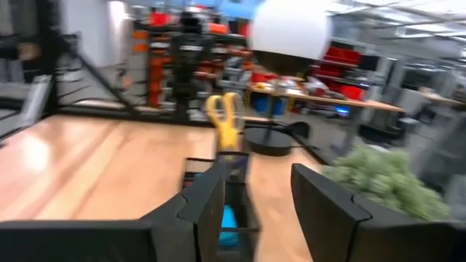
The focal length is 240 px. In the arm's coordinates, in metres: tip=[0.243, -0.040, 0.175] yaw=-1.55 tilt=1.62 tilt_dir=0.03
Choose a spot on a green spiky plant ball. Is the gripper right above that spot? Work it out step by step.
Green spiky plant ball: at (371, 172)
Spot straight below the gripper: below the image
Gap right in the image: about 0.171 m
Gap up in the image: about 0.164 m
Image right, in the arm's axes = (cos(yaw), sin(yaw)) = (cos(-1.55), sin(-1.55)) = (0.021, -1.000)
Image up, in the arm's axes = (-sin(yaw), cos(yaw)) = (1.000, 0.021)
Move = gap right * image right + gap up * image up = 0.171 * (0.021, -1.000) + 0.164 * (1.000, 0.021) = (0.168, -0.168) m
New position = tip + move = (0.243, -0.040) + (0.168, -0.168) = (0.411, -0.208) m
Length of the move = sqrt(0.168^2 + (-0.168)^2) = 0.238 m
Lined up (within 0.02 m)? 0.238 >= 0.02, so no
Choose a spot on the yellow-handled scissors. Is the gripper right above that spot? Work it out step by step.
Yellow-handled scissors: at (228, 121)
Spot straight below the gripper: below the image
Gap right in the image: about -0.012 m
Gap up in the image: about 0.280 m
Image right, in the arm's axes = (cos(yaw), sin(yaw)) = (cos(-1.55), sin(-1.55)) = (0.021, -1.000)
Image up, in the arm's axes = (-sin(yaw), cos(yaw)) = (1.000, 0.021)
Move = gap right * image right + gap up * image up = -0.012 * (0.021, -1.000) + 0.280 * (1.000, 0.021) = (0.280, 0.018) m
New position = tip + move = (0.243, -0.040) + (0.280, 0.018) = (0.523, -0.022) m
Length of the move = sqrt(0.280^2 + 0.018^2) = 0.281 m
Lined up (within 0.02 m)? 0.281 >= 0.02, so no
